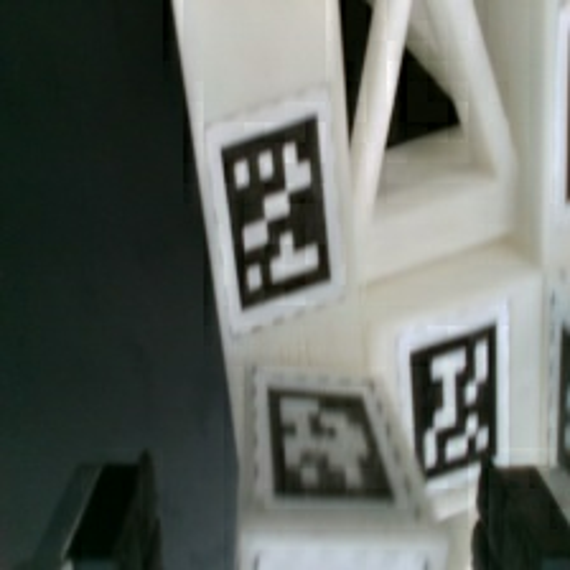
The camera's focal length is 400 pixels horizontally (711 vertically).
> Say whether the point at column 436, row 438 sits closer to the lens than the point at column 153, row 306 does. Return a boolean.
True
> At what distance from the camera does the point at column 533, row 349 appear, in centimetres? No need to be exact. Answer in a sentence.
Its depth is about 9 cm.
> Find the depth of the point at column 263, row 273. Give it in centimetres. No need to be exact. Tell me briefly.
Approximately 8 cm.
> Please tell me the depth of the point at column 390, row 44 as seen from the camera. Give it in centimetres. No need to be exact. Tell me briefly.
8 cm or so.
